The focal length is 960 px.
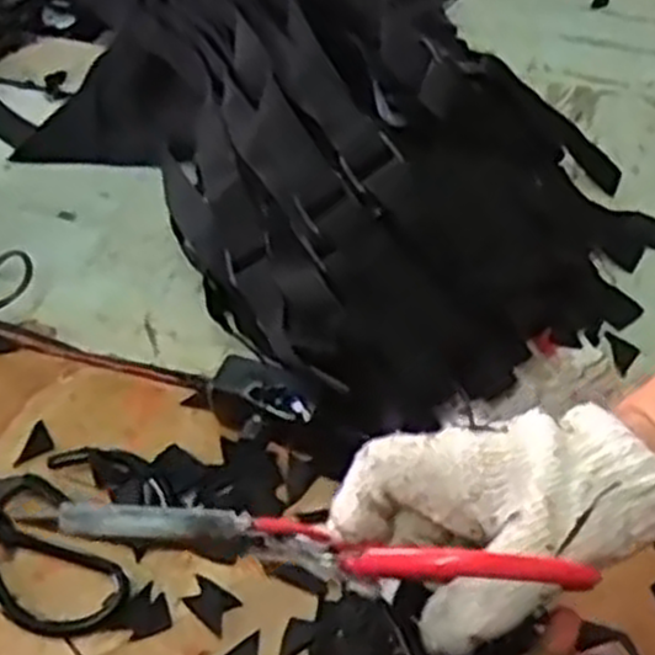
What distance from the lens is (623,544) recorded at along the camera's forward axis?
354 millimetres

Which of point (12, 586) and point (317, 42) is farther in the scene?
point (317, 42)

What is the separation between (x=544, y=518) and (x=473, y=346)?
248 mm

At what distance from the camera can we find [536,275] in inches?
23.92

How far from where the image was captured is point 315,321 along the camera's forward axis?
56.7 cm

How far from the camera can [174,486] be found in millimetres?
586

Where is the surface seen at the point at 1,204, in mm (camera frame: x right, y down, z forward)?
(-227, -86, 718)

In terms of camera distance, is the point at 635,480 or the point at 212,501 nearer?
the point at 635,480

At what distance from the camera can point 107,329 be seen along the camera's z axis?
2.165ft

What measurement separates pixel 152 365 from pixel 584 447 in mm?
351

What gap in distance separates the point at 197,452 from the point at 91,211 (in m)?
0.21

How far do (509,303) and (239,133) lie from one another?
0.657 feet

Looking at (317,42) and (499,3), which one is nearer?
(317,42)

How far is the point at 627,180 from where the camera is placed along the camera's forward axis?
70.7 cm

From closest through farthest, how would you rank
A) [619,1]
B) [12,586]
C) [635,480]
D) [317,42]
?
[635,480], [12,586], [317,42], [619,1]

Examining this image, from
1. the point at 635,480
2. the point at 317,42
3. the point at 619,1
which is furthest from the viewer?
the point at 619,1

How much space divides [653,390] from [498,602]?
0.11 meters

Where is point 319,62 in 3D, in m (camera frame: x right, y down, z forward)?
(-0.003, -0.168, 0.622)

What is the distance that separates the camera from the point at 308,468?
59.4 centimetres

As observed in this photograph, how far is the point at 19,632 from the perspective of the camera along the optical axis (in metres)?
0.54

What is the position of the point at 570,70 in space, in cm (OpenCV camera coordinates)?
(20.2, -21.2, 78.4)

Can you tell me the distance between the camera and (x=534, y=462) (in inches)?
14.29

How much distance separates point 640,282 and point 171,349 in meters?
0.32
